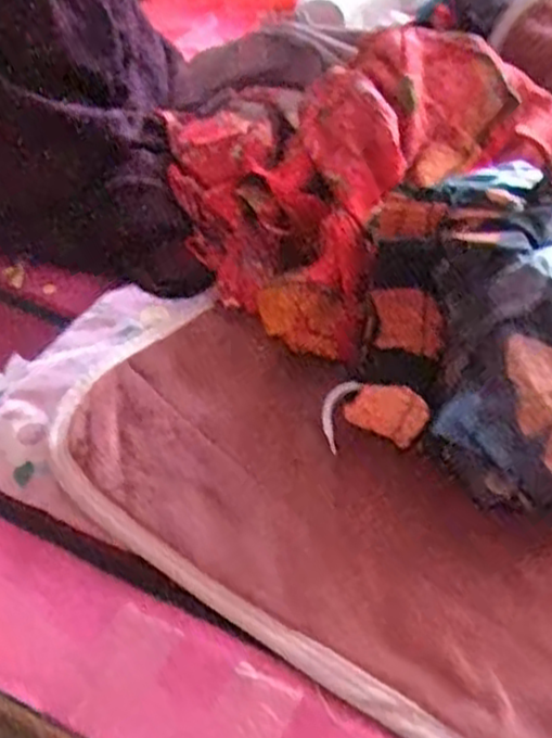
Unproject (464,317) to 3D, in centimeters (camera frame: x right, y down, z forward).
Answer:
(13.2, -3.6, 59.7)

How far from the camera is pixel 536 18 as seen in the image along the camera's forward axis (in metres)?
0.955

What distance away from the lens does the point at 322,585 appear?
54.2 cm

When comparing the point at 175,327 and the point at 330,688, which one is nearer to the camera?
the point at 330,688

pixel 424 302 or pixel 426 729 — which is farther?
pixel 424 302

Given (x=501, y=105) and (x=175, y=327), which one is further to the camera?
(x=501, y=105)

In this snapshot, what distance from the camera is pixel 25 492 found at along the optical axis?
57.5 cm

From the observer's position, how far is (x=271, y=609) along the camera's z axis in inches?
21.03

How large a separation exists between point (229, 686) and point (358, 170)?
413 mm

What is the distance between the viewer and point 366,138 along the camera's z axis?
2.287 ft

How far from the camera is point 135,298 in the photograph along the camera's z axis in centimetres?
71.5

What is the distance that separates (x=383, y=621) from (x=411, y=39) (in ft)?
1.709

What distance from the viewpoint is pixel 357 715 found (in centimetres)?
49.6

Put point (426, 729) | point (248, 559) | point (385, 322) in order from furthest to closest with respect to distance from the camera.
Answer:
point (385, 322) → point (248, 559) → point (426, 729)

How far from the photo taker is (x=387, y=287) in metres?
0.624

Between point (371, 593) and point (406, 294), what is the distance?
0.698 ft

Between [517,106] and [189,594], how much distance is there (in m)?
0.511

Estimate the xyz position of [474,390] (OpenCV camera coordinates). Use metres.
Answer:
(0.134, 0.014, 0.575)

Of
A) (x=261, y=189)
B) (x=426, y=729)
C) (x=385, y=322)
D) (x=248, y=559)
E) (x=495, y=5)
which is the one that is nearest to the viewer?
(x=426, y=729)

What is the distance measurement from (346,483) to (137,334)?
206mm

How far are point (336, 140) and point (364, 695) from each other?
440mm

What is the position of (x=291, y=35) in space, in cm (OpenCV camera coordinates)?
(1.8, -39.0, 98.1)

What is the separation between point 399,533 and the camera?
0.559 m
